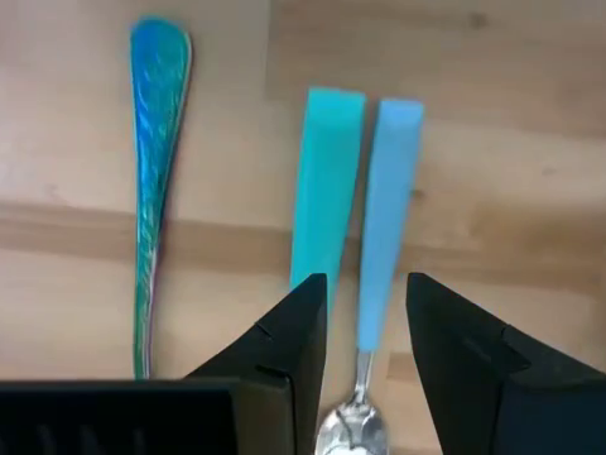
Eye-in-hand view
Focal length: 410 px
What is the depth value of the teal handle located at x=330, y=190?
138 millimeters.
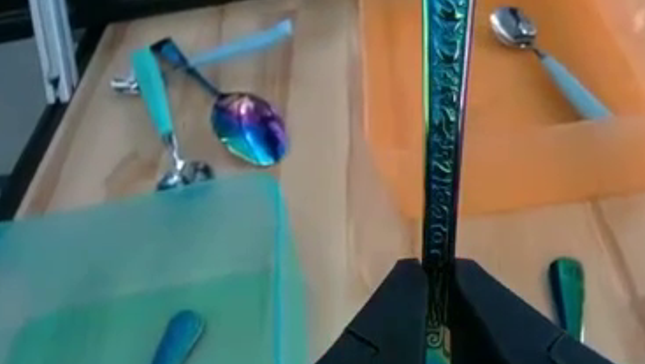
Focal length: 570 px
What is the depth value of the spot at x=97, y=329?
335 millimeters.
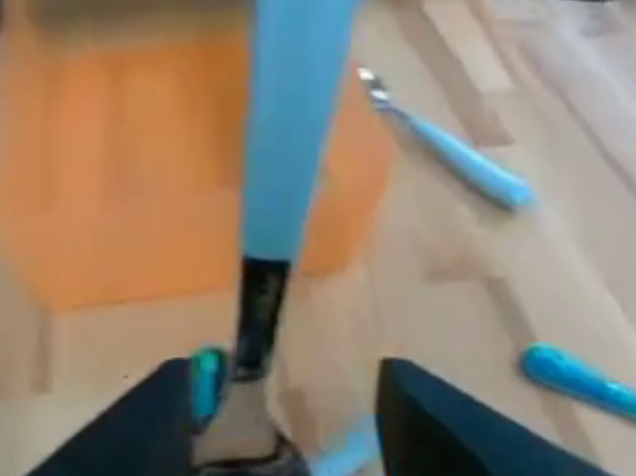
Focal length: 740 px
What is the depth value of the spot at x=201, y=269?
349 millimeters.
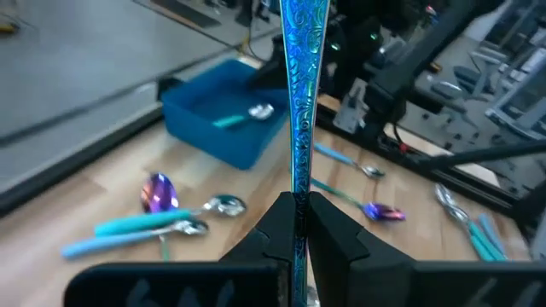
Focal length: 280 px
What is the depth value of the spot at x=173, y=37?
2828 millimeters.
